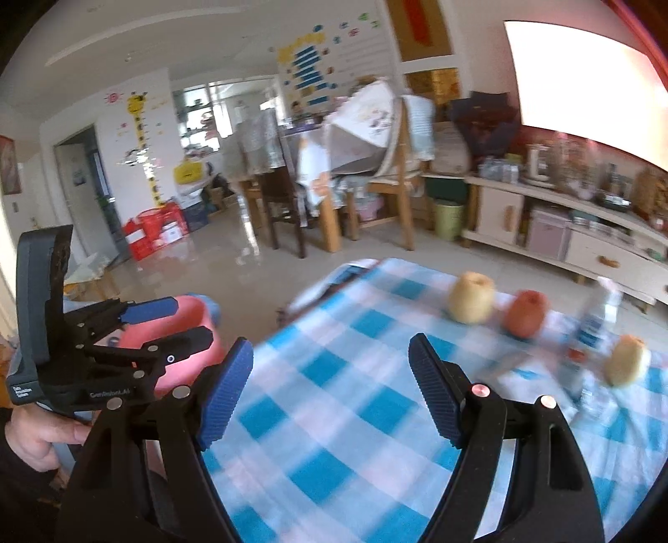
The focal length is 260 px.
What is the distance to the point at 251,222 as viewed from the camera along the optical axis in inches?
87.16

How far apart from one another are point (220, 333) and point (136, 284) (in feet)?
4.836

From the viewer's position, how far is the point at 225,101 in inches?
135.66

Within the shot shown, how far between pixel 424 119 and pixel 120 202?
3340 mm

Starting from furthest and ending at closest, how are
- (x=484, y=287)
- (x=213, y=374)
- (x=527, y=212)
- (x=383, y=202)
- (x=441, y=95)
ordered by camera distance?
(x=383, y=202)
(x=441, y=95)
(x=527, y=212)
(x=484, y=287)
(x=213, y=374)

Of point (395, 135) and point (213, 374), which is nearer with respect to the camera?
point (213, 374)

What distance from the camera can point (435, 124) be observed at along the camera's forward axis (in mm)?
1318

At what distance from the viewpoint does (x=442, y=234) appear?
1.553 metres

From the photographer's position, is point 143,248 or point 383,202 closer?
point 383,202

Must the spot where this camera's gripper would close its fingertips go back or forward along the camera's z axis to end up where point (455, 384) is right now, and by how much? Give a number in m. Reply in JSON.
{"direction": "back", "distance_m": 0.051}

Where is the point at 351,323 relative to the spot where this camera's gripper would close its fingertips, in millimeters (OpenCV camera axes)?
(35, 48, 294)

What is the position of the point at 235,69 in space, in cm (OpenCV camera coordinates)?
(-160.0, -344.0, 307.9)

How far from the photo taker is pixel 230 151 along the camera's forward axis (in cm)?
168.3

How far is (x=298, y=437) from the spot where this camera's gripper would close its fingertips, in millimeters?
211

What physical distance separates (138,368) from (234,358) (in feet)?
0.248

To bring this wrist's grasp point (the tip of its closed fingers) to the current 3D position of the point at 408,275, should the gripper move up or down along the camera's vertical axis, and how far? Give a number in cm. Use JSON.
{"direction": "up", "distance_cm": 3.1}

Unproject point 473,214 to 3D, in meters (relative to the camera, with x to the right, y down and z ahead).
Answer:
(0.831, -0.343, 1.297)

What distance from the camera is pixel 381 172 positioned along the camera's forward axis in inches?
53.67

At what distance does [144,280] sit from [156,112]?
86.92 inches

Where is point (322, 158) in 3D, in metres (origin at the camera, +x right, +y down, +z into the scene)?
(-0.045, -0.649, 1.347)

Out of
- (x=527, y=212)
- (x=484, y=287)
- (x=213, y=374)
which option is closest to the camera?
(x=213, y=374)

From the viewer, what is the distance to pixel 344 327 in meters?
0.417

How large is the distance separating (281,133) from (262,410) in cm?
129.9

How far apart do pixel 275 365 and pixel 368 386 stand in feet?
0.475

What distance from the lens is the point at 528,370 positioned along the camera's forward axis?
24.2 centimetres

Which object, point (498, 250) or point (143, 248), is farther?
point (143, 248)

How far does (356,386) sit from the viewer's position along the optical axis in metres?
0.314
